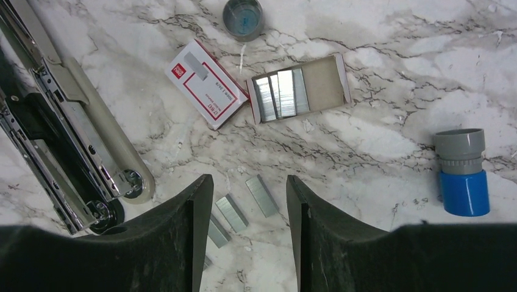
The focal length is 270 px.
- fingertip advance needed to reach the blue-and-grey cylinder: 2.2 cm
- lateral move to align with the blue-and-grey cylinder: right by 14.6 cm
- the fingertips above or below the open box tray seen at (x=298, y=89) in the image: below
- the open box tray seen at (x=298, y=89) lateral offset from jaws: right by 3.6 cm
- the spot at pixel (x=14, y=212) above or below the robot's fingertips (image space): below
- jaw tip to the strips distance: 8.4 cm
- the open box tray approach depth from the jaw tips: 9.1 cm
